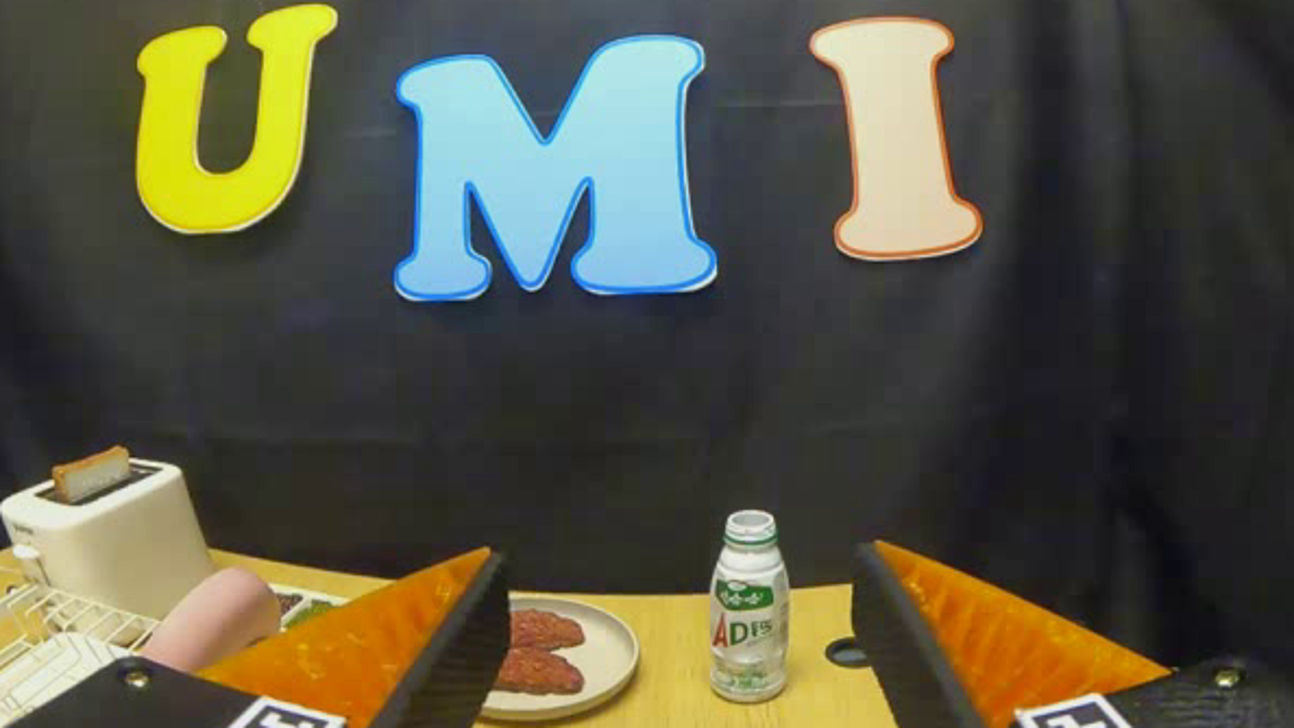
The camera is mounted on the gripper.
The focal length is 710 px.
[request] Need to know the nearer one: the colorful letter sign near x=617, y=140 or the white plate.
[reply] white plate
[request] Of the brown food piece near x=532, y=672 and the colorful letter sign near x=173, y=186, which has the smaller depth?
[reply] brown food piece
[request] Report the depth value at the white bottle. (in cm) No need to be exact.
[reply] 47
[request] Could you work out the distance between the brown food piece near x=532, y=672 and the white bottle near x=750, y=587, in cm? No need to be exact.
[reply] 22
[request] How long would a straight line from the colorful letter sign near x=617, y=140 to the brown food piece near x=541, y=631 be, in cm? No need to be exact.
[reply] 56
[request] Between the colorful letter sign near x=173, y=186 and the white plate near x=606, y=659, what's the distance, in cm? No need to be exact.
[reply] 80
